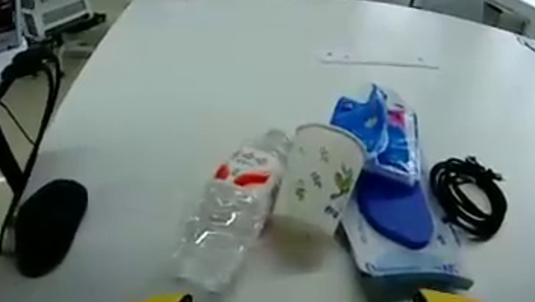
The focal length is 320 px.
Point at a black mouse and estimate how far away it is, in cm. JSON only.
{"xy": [49, 216], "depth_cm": 21.3}
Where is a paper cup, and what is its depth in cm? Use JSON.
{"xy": [326, 160], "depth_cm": 24.7}
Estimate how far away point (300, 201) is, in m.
0.238
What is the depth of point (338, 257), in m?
0.265
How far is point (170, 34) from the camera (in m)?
0.620
